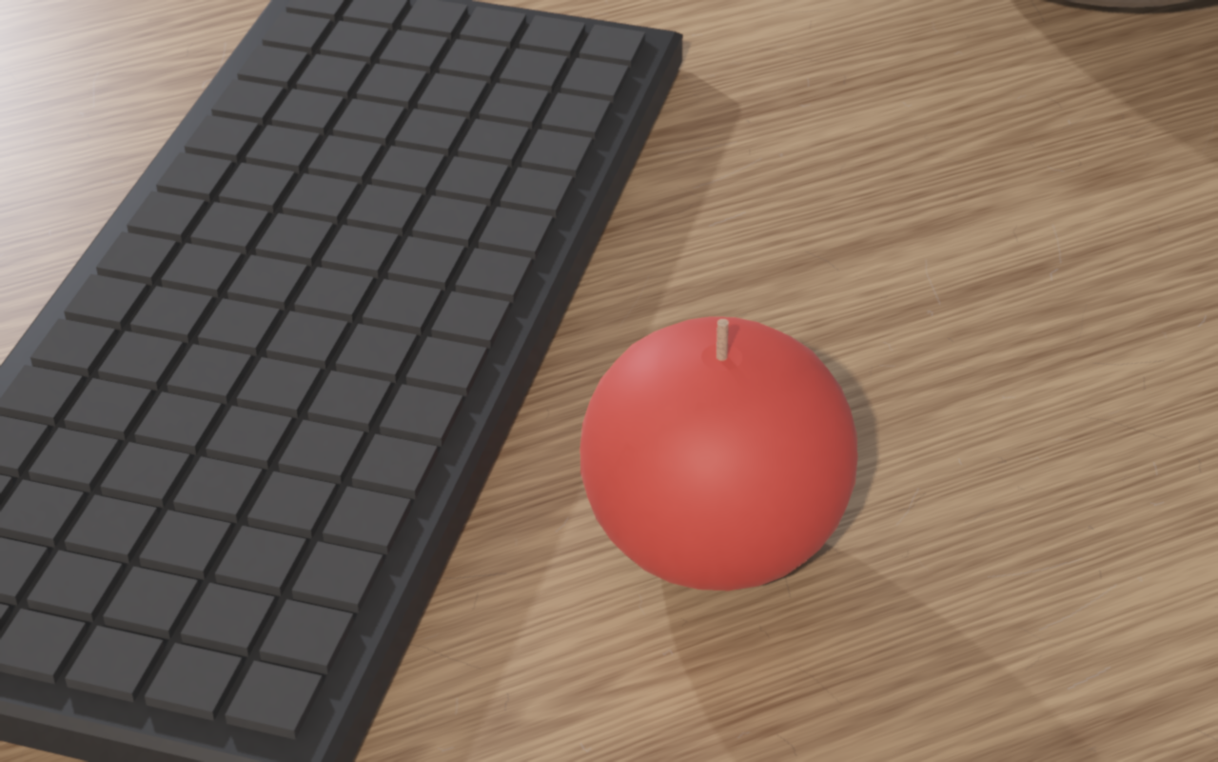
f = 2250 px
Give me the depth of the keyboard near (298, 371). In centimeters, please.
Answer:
approx. 56.8 centimeters
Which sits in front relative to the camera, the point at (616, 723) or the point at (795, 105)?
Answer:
the point at (616, 723)
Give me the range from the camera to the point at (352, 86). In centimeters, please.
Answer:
approx. 66.4 centimeters
